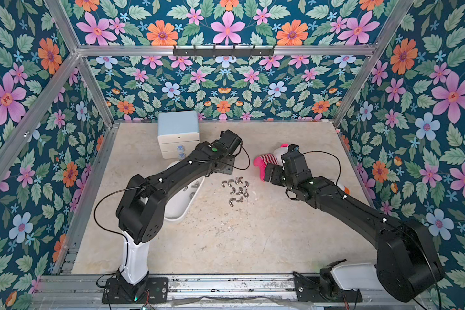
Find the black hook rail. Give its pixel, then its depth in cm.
(213, 51), 93.7 cm
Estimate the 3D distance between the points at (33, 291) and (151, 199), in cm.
62.5
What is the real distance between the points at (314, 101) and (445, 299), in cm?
83.8
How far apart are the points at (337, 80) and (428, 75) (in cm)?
36.8
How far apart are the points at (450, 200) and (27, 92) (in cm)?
130.3
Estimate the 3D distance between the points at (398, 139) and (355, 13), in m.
0.486
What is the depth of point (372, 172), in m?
1.007
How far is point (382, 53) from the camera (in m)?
0.936
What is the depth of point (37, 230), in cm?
77.6
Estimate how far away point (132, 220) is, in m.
0.508
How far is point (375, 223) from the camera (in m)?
0.473
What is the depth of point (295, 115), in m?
1.245
